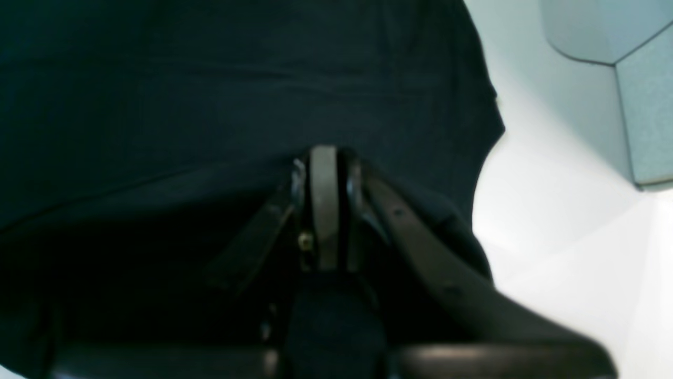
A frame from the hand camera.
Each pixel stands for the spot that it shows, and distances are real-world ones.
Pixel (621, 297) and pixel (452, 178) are 5.8 inches apart.
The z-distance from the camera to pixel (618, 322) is 7.6 inches.
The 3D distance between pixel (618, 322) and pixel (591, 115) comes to 6.0 inches.
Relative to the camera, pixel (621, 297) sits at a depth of 7.7 inches.
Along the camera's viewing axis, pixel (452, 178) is 7.5 inches out.
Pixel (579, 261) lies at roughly 7.8 inches from the camera.
